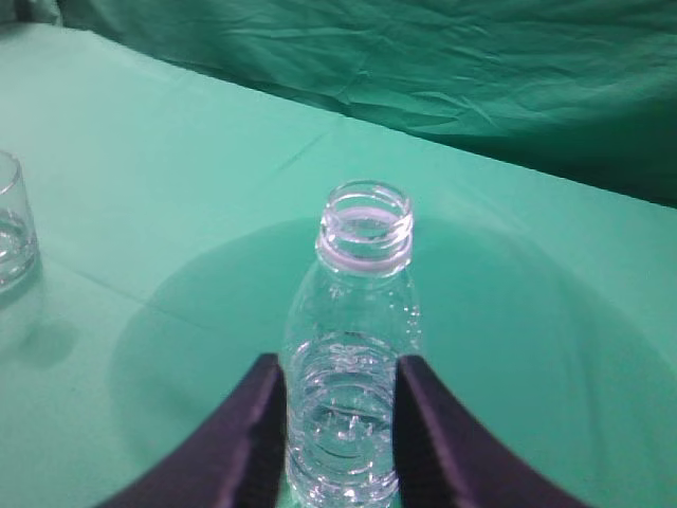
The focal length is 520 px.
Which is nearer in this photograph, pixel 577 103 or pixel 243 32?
pixel 577 103

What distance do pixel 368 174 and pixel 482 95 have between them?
163 mm

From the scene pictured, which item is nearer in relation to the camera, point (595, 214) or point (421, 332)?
point (421, 332)

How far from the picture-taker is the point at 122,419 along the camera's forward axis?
0.30m

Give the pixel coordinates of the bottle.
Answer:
[355,349]

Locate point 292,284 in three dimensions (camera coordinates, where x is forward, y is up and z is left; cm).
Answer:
(39.5, -3.6, 3.7)

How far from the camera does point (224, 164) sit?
0.53 m

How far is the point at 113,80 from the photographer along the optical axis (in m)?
0.66

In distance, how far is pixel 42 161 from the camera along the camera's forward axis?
512mm

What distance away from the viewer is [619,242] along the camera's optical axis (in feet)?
1.50

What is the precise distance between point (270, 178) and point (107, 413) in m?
0.27

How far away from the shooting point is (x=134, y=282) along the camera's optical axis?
38.8 centimetres

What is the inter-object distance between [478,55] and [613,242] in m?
0.24

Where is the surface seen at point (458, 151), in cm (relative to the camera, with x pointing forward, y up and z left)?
(57.9, 9.4, -13.1)

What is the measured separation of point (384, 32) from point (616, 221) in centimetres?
31.9

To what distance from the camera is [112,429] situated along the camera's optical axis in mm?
297

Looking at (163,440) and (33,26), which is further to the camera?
(33,26)

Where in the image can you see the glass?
(14,228)

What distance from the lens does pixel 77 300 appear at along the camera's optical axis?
1.219 ft
